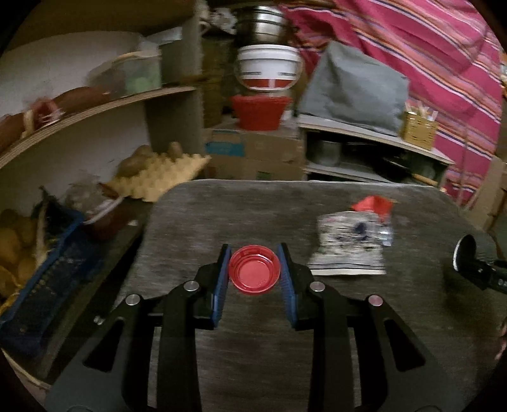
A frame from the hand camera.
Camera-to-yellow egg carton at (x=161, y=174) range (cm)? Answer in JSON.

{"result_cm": 57.5}

